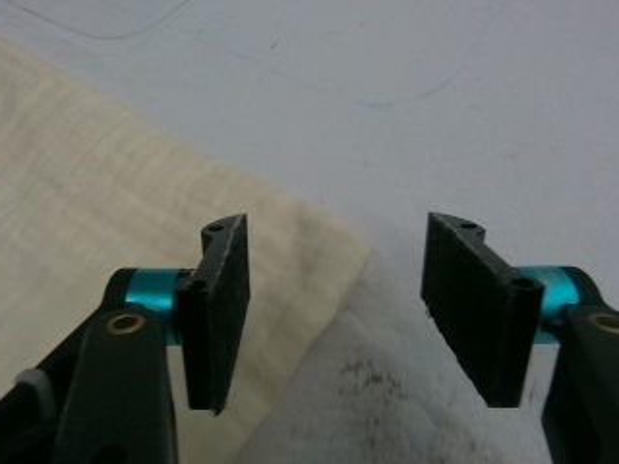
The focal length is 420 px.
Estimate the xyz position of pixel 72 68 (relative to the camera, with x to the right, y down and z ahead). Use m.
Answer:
(-0.107, -0.074, 0.185)

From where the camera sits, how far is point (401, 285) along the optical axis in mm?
127

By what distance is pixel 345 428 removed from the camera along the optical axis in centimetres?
10.9

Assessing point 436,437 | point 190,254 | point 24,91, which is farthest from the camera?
point 24,91

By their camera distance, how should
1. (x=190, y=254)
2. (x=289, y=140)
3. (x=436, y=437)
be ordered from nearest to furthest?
1. (x=436, y=437)
2. (x=190, y=254)
3. (x=289, y=140)

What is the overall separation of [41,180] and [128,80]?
0.057 metres

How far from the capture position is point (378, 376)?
0.115 metres

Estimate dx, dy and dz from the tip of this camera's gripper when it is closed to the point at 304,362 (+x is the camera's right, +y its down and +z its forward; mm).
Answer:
(-6, 30, 5)

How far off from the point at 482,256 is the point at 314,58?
130 millimetres

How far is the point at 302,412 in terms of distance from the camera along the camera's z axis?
11.1cm

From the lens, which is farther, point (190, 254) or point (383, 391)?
point (190, 254)

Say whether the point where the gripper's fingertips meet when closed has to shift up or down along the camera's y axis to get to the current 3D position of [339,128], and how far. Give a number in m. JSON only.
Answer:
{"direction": "up", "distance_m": 0.045}

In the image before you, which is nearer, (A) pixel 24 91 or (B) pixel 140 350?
(B) pixel 140 350

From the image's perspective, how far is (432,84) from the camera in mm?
167

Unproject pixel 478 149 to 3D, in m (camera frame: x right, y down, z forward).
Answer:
(0.059, -0.029, 0.150)

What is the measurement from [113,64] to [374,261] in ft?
0.481

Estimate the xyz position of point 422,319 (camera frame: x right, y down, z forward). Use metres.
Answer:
(0.032, 0.025, 0.122)

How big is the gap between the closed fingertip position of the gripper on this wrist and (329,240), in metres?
0.023

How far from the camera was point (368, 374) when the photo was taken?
0.378ft

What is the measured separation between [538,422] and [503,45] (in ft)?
0.471

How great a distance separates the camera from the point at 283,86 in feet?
0.560

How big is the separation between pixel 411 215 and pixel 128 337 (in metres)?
0.099

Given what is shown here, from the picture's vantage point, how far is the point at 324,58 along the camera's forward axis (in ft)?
0.581

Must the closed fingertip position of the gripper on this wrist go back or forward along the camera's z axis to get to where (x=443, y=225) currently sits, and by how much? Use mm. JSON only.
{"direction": "back", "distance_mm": 21}

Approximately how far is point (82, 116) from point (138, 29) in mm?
56

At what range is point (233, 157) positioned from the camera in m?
0.154
